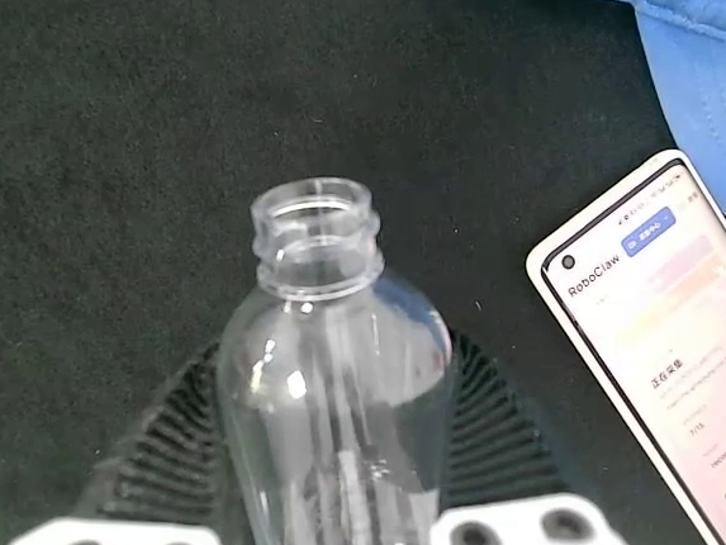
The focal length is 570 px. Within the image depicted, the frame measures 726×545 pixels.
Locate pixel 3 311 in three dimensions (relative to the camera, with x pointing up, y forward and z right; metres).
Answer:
(-0.012, 0.178, -0.111)

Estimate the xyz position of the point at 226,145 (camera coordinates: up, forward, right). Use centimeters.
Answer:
(4.1, 18.6, -4.4)

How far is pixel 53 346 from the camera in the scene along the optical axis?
18.1cm

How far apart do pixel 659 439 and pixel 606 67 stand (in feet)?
0.442

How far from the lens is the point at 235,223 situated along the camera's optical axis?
0.614 feet

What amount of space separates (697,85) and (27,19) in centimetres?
22.3

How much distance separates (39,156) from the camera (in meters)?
0.178

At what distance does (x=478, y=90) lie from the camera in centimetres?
19.7

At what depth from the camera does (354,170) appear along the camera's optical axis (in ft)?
0.630

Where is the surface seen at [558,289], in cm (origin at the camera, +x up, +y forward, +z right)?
(-0.6, 20.2, 6.9)

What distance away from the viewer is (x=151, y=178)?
0.183 m

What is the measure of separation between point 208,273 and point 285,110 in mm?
59

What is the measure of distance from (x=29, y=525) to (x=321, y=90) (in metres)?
0.167

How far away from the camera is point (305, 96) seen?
0.619 feet

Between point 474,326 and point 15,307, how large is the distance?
147mm

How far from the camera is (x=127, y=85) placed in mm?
181

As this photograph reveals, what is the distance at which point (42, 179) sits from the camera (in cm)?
17.9

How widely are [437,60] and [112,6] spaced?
105 millimetres
